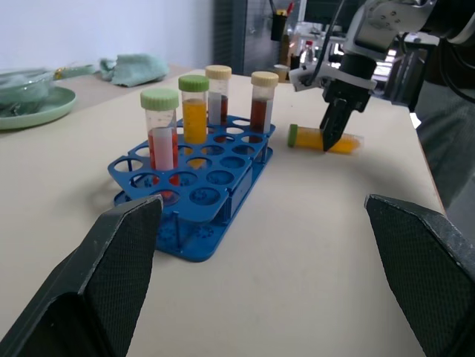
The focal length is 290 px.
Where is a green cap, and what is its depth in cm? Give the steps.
Location: (159, 100)
Endpoints: (140, 99), (178, 99)
Size in the image = 178 - 140 = 38 px
True size ≈ 3.3 cm
Distance = focal length · true size / size in the image = 290 · 3.3 / 38 = 25.2 cm
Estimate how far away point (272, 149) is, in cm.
44.3
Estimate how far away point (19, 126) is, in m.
0.447
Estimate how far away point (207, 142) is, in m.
0.357
